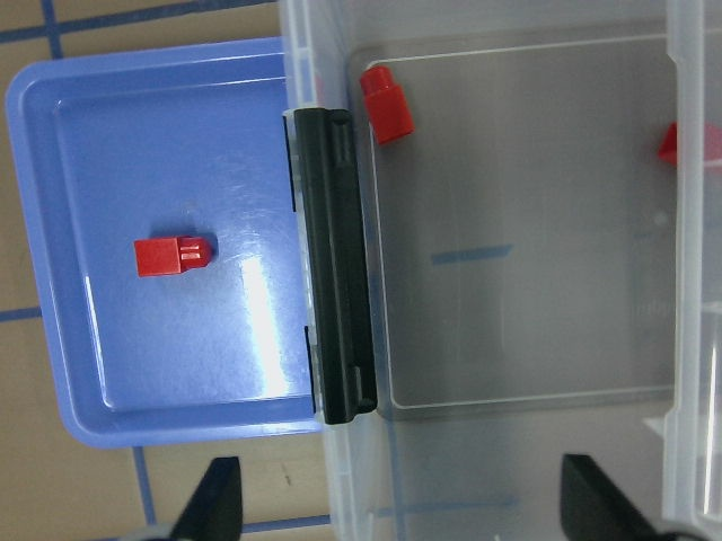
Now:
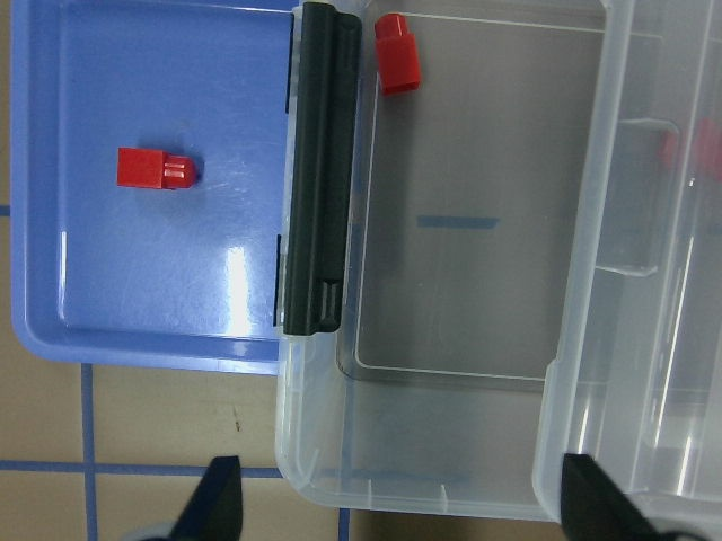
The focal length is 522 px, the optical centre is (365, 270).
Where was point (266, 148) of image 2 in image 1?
[274, 213]
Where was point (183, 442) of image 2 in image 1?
hidden
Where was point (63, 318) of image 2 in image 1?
[108, 405]
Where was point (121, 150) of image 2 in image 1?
[136, 243]
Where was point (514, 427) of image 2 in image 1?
[557, 443]
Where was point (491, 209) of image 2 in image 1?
[502, 237]
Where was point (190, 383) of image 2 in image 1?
[238, 448]
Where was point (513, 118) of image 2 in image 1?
[511, 145]
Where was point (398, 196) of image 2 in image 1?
[409, 239]
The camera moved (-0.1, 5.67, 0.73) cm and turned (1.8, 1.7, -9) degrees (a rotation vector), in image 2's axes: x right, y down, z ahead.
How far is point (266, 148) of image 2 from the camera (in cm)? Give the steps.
Same point in image 1: (274, 213)
Lens distortion: small
Without the rotation = (274, 213) rotated by (-1.8, -1.7, 9) degrees = (267, 214)
Shift in y = 214 - 148 = 66 px
Pixels from centre = 214 - 270 = -56 px
Depth = (focal length * move down - pixels from centre * move ahead) / shift = (522 * 5.67 - (-56) * 0.73) / 66 = (2959.74 - (-40.88)) / 66 = 3000.62 / 66 = 45.5 cm
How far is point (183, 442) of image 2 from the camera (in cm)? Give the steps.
Same point in image 1: hidden, so can't triangulate
Depth by eye ≈ 47.7 cm
